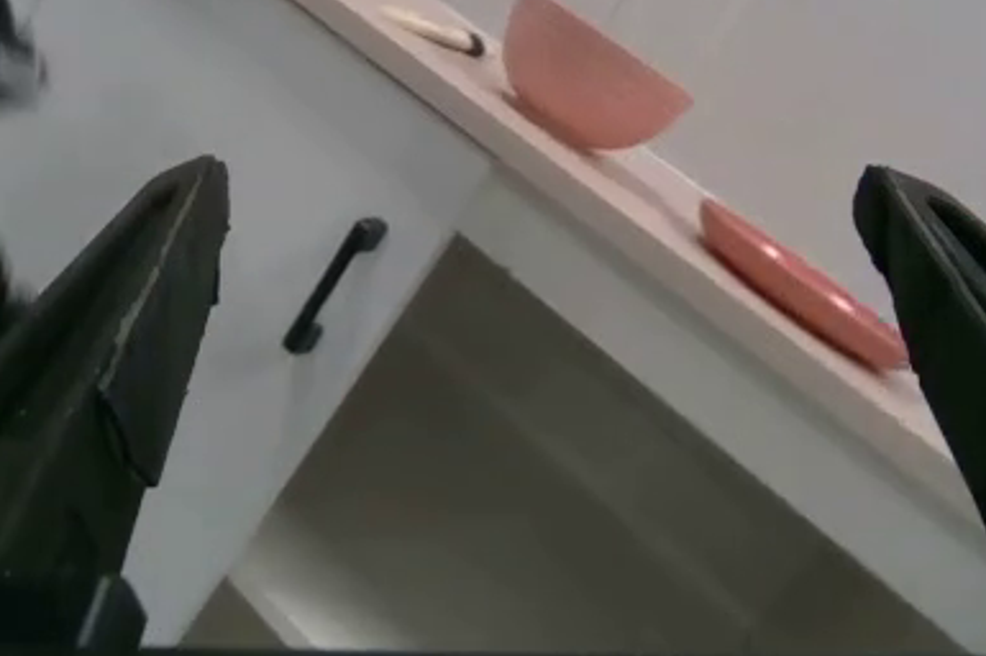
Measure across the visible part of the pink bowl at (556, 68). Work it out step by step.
Real span ~ 11.9 cm
Opposite edges: (506, 33), (651, 135)
Apparent span = sqrt((651 - 506)**2 + (135 - 33)**2) = 177 px
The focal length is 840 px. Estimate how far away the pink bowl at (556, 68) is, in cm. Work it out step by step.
Distance = focal length * real span / apparent span = 840 * 11.9 / 177 = 56.5 cm
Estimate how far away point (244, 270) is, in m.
0.557
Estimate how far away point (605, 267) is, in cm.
45.6
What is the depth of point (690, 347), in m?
0.440
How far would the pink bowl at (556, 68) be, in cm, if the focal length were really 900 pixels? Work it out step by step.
Distance = focal length * real span / apparent span = 900 * 11.9 / 177 = 60.5 cm
